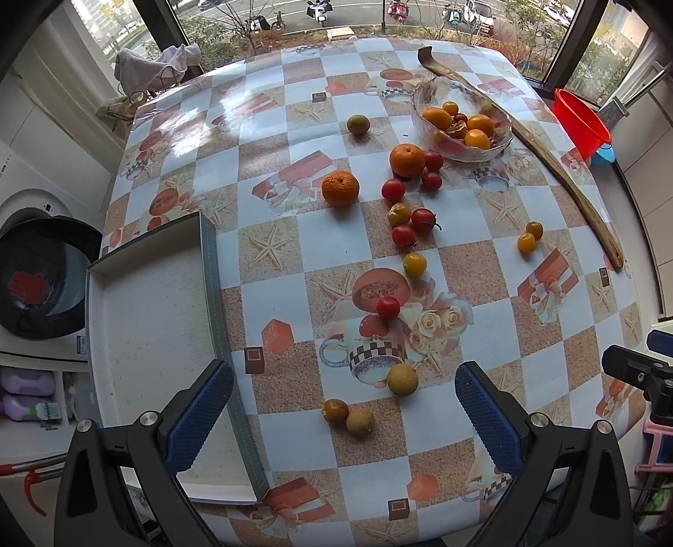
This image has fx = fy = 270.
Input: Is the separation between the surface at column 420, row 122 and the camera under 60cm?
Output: Yes.
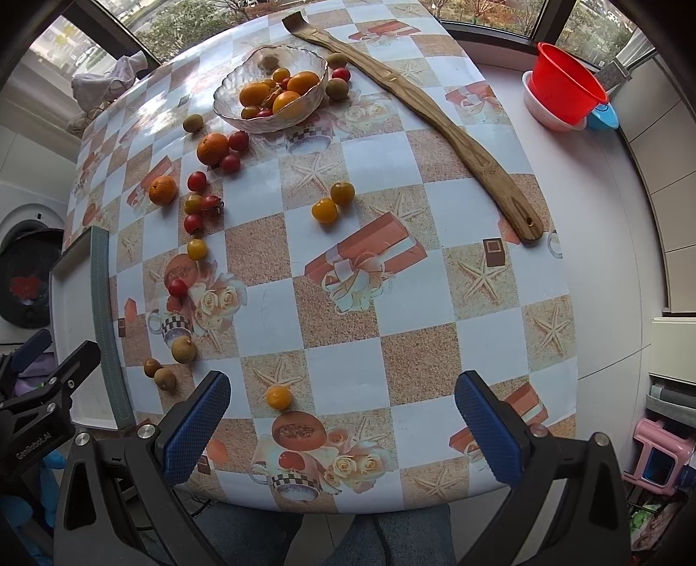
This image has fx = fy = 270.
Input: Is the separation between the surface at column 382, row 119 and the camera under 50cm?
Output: Yes.
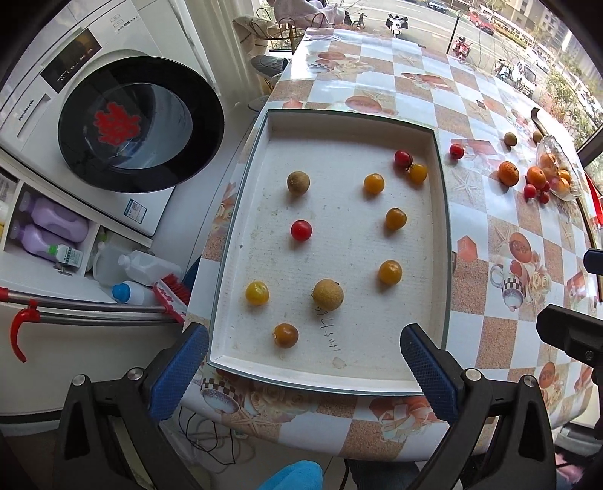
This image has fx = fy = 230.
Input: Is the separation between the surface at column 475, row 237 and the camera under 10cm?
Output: No.
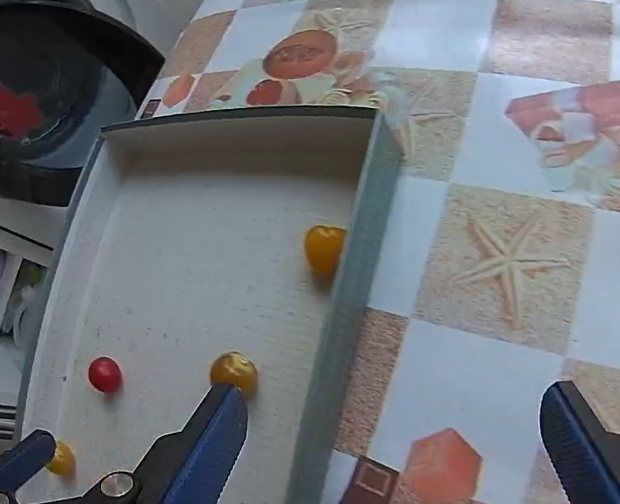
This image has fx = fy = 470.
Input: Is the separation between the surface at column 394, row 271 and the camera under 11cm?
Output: No.
